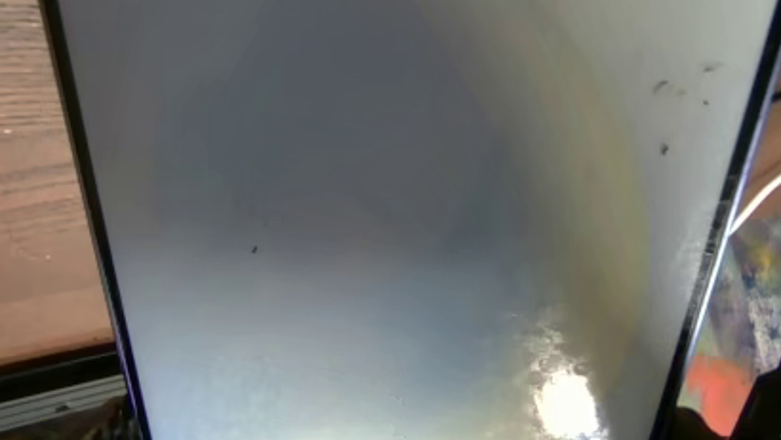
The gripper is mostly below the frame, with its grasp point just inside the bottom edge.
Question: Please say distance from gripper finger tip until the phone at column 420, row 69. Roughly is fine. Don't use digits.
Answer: six centimetres

